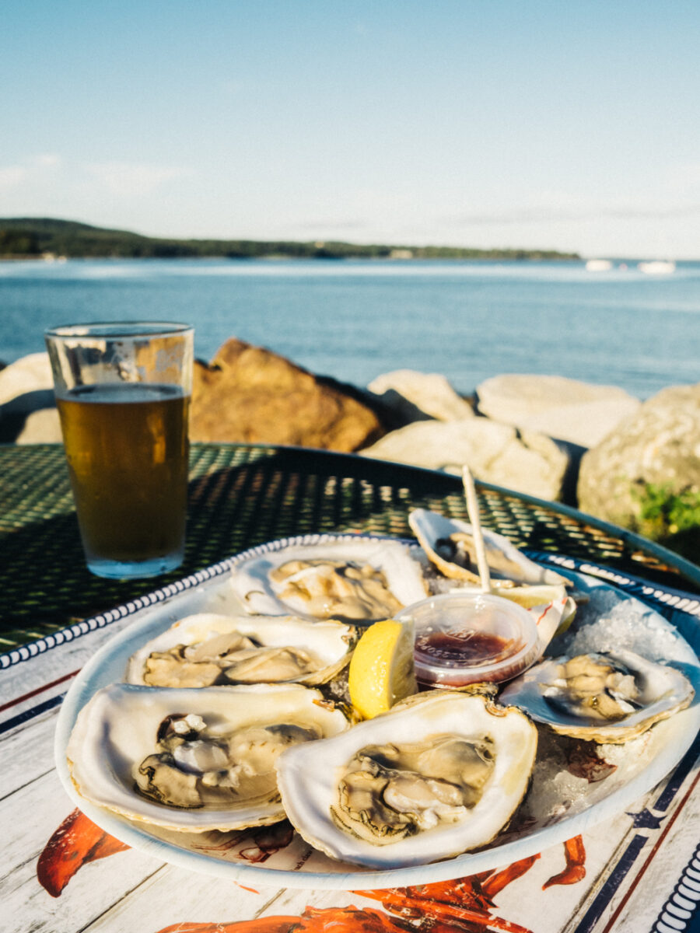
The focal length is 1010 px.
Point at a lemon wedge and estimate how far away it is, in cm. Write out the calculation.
Location: (382, 668)
Opposite edges: (365, 718), (396, 621)
Apparent span = sqrt((396 - 365)^2 + (718 - 621)^2) = 102 px
Actual span: about 4.1 cm
Distance from the camera = focal length * actual span / apparent span = 1010 * 4.1 / 102 = 40.6 cm
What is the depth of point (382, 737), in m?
0.398
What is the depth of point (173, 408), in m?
0.587
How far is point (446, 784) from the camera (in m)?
0.378
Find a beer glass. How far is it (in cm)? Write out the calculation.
Location: (125, 439)
Opposite edges: (117, 323), (136, 575)
Apparent span = sqrt((136 - 117)^2 + (575 - 323)^2) = 253 px
Actual span: about 14.7 cm
Distance from the camera = focal length * actual span / apparent span = 1010 * 14.7 / 253 = 58.7 cm
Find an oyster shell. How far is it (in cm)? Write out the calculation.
Location: (192, 751)
Opposite edges: (69, 765), (346, 726)
Apparent span = sqrt((346 - 69)^2 + (765 - 726)^2) = 280 px
Actual span: about 11.0 cm
Distance from the camera = focal length * actual span / apparent span = 1010 * 11.0 / 280 = 39.7 cm
